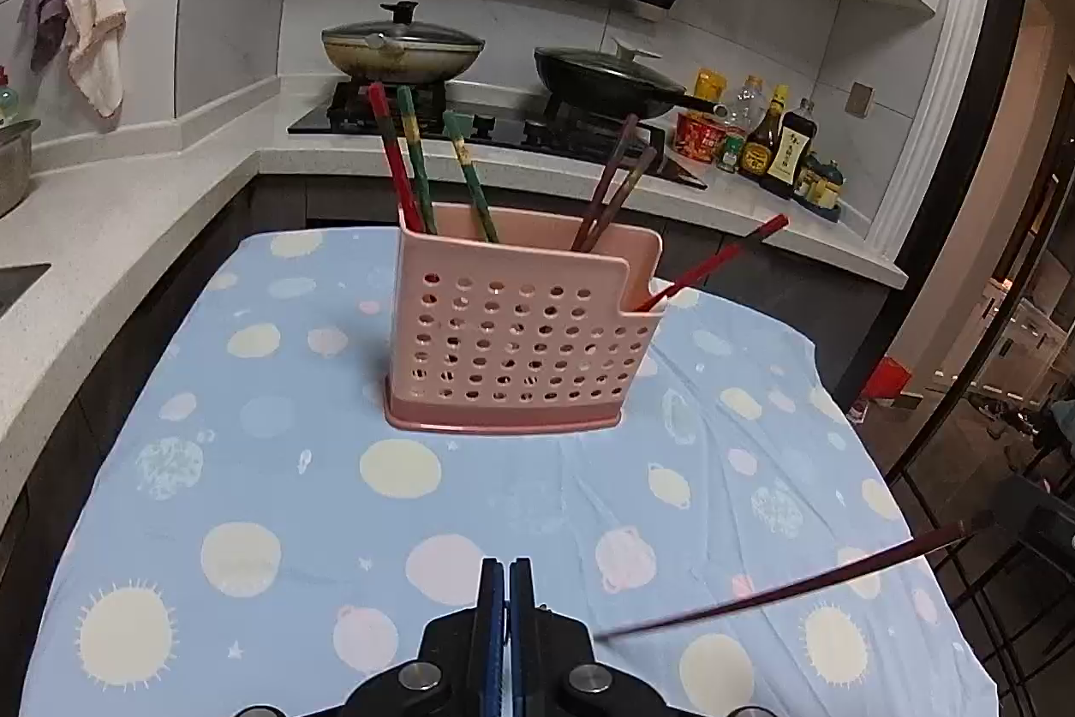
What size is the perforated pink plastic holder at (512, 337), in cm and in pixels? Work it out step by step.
Real size ≈ 15.9 cm
Edges: (516, 433), (536, 211)
Size in pixels = √((536 − 516)² + (433 − 211)²) = 223 px
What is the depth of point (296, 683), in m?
0.227
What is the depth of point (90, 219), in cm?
42.2
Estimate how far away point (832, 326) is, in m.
1.013
